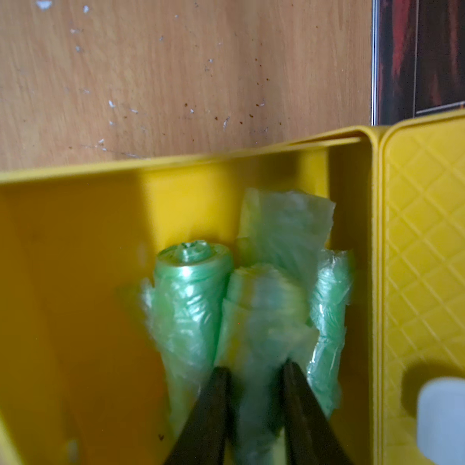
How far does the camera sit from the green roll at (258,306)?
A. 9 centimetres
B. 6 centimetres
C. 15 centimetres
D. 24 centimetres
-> A
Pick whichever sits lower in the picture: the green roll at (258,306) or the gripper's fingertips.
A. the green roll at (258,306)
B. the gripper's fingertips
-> B
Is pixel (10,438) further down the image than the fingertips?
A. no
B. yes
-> B
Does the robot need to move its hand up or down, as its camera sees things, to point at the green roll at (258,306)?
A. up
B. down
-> A
